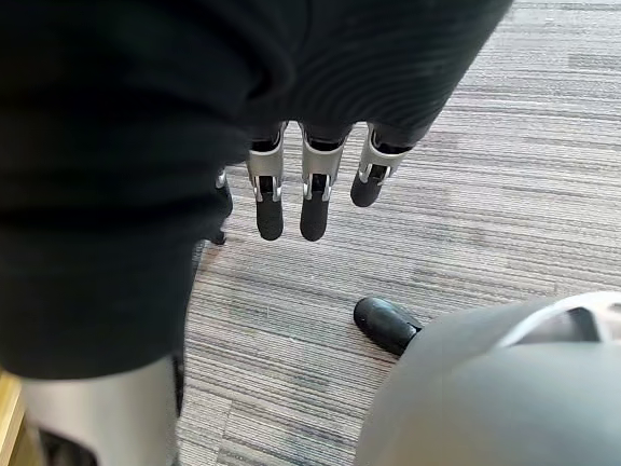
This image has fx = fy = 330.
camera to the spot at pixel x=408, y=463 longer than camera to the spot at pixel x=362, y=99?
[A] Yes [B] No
A
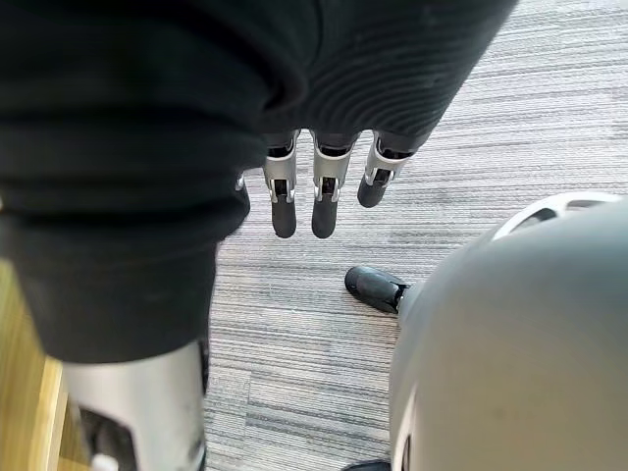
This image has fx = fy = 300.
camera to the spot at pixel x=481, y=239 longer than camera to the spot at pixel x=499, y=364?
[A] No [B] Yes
B
